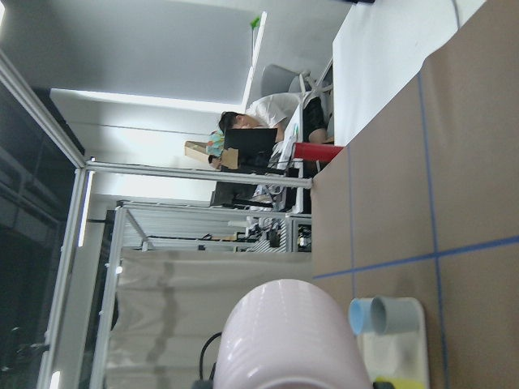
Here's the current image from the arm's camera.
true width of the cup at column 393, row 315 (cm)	6.6
